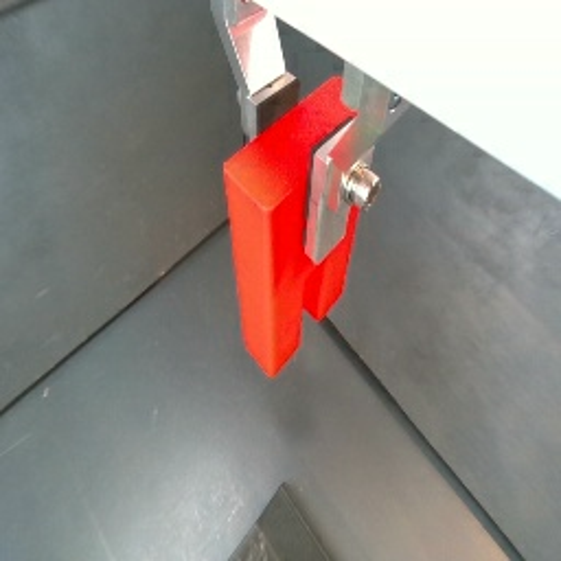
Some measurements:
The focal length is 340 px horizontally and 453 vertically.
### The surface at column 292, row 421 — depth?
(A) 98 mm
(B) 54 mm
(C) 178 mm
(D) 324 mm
D

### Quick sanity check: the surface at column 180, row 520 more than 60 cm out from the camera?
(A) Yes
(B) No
B

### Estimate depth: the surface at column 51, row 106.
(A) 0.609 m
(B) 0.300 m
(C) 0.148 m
B

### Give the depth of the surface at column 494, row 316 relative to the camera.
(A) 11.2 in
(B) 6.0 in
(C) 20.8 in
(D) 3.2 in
A

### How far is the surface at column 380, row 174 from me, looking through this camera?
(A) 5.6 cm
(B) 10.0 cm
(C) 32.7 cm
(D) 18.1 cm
C

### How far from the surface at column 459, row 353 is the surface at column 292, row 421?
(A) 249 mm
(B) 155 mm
B

